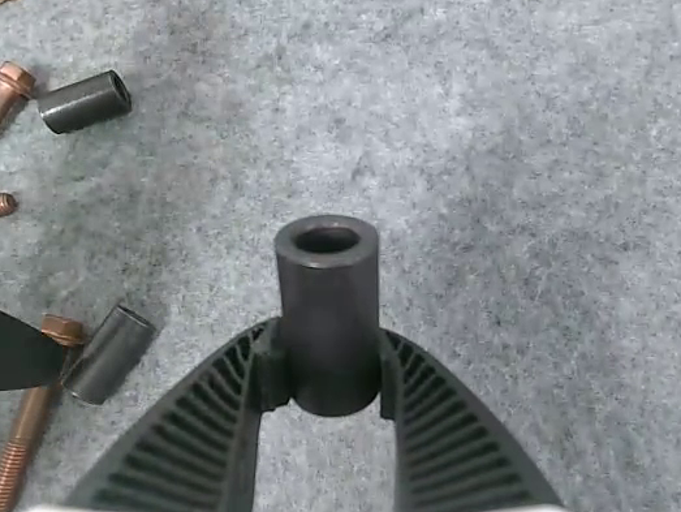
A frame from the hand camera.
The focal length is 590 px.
Q: Quick one: depth of the spot at (276, 384)?
[A] 4.6 inches
[B] 9.6 inches
[C] 43.1 inches
[D] 20.4 inches
A: [A]
Q: Is the black held sleeve at pixel (326, 284) at less than 2 inches from the camera?
[A] No
[B] Yes
A: [A]
Q: Kindly provide the distance between the spot at (276, 384) and the black held sleeve at pixel (326, 284).
[A] 0.4 inches
[B] 1.0 inches
[C] 0.2 inches
[D] 2.1 inches
A: [B]
Q: How much farther away does the spot at (63, 142) sit than the spot at (121, 345)?
[A] 0.9 inches
[B] 1.9 inches
A: [B]
Q: Looking at this photo, what's the depth of the spot at (607, 42)?
[A] 9.7 inches
[B] 31.1 inches
[C] 5.4 inches
[D] 17.4 inches
A: [A]
Q: How much distance separates the camera from the spot at (159, 64)?
[A] 22.6 inches
[B] 10.8 inches
A: [B]
Q: What's the additional depth of the spot at (457, 300) compared with the spot at (192, 474)?
[A] 10.1 inches
[B] 5.4 inches
A: [B]
